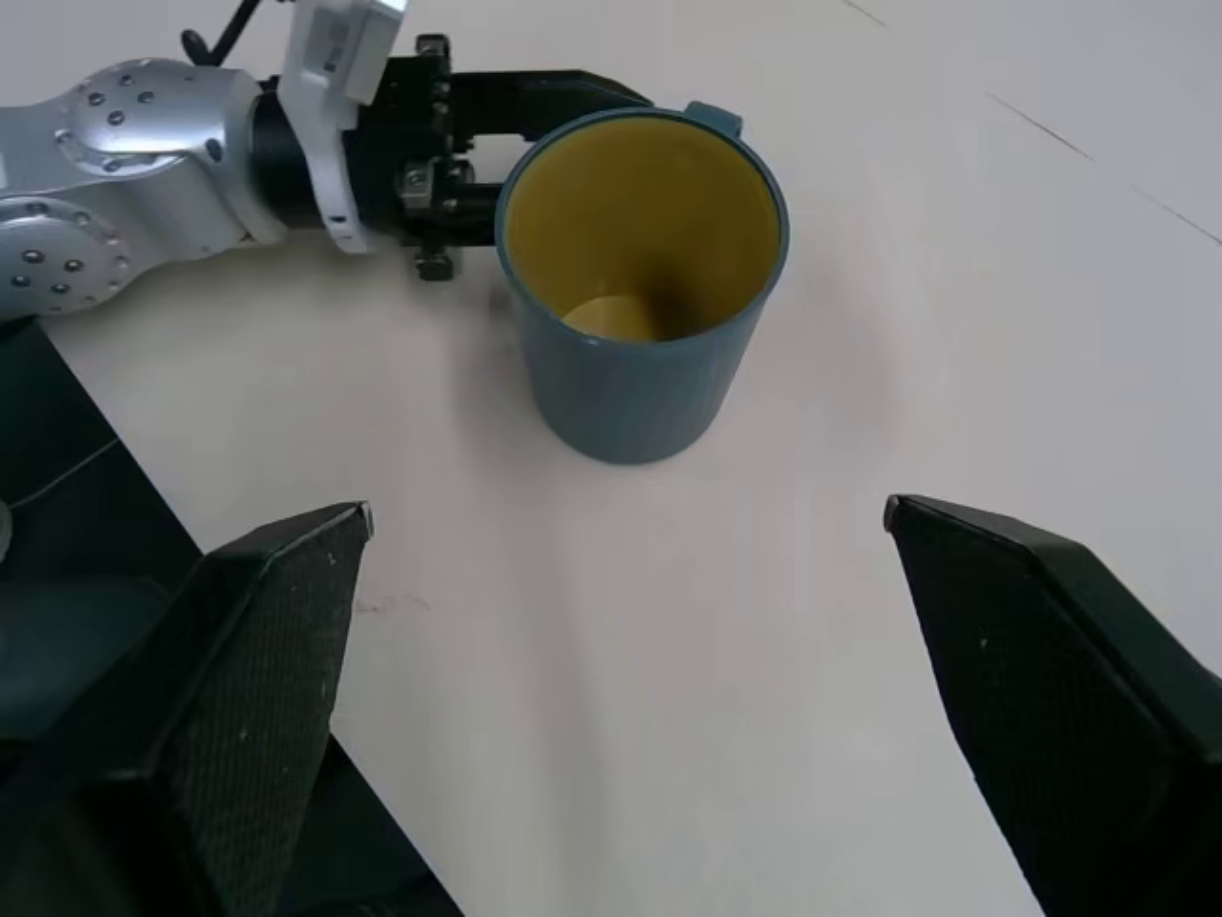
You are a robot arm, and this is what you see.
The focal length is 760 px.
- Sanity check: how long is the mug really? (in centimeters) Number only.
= 10.8
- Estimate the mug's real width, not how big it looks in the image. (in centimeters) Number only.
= 7.4
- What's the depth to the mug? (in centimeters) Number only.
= 24.7
